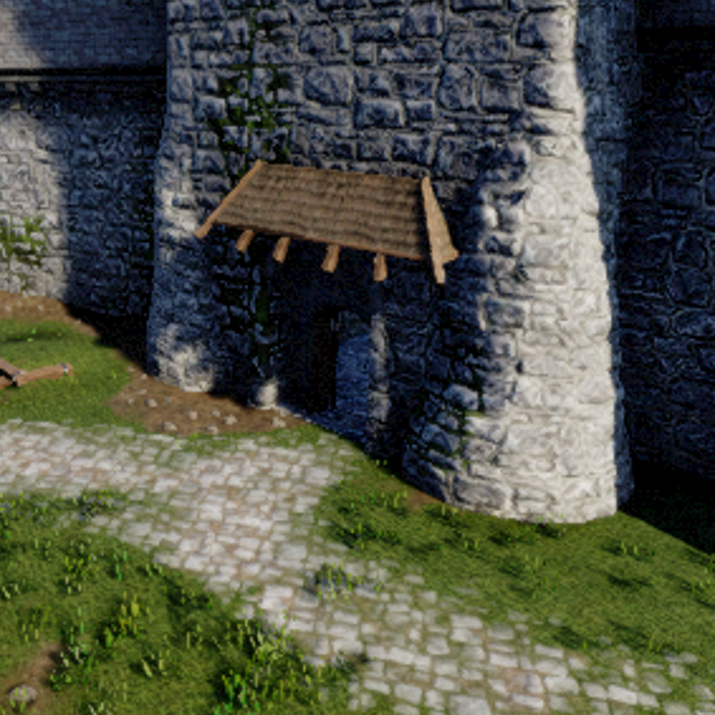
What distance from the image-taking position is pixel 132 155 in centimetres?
2238

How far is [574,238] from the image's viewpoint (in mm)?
14210

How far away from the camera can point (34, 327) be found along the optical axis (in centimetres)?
2347

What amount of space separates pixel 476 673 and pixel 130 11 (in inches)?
698

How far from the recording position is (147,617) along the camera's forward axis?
12183 mm

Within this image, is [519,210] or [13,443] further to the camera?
[13,443]

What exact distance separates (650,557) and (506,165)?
683 cm

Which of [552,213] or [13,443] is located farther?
[13,443]

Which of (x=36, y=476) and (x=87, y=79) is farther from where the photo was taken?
(x=87, y=79)

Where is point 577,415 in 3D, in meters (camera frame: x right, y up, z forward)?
(3.66, -0.90, 15.17)

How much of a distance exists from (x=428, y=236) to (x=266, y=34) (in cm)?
588

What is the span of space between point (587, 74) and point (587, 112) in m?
0.61

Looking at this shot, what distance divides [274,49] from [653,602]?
39.7 feet

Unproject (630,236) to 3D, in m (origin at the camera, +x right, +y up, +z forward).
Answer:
(5.19, 2.48, 16.88)

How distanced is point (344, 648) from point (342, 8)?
11283mm

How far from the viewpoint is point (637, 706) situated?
38.1 feet

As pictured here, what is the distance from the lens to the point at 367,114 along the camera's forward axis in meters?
15.6

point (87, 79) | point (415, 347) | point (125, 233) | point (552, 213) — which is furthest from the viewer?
point (125, 233)

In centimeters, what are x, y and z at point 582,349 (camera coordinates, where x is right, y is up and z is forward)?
(373, 23, 1492)

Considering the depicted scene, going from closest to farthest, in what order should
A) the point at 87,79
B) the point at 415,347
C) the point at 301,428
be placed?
the point at 415,347, the point at 301,428, the point at 87,79

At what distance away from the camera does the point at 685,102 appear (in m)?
15.6

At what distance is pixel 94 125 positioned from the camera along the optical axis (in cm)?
2253

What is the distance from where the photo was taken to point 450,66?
47.2 feet
